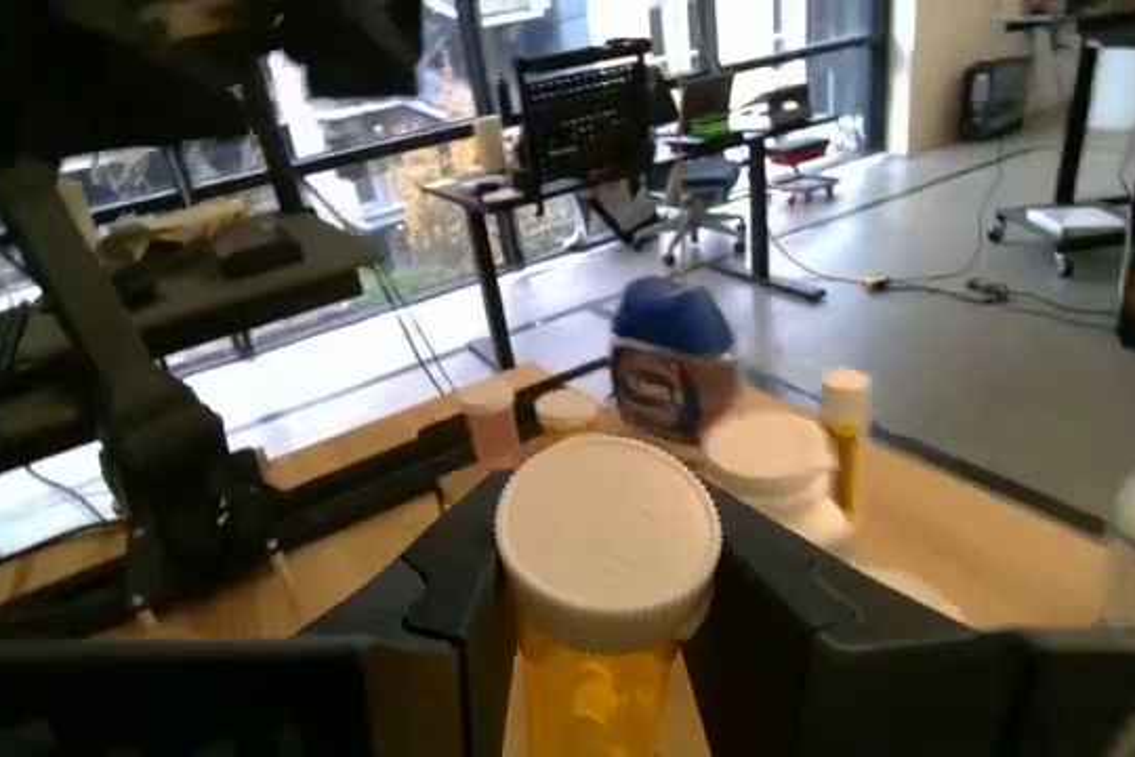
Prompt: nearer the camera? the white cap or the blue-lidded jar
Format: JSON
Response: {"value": "white cap"}

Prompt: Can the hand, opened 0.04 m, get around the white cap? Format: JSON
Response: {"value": true}

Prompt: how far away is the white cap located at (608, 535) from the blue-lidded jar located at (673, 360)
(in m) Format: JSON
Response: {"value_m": 0.258}

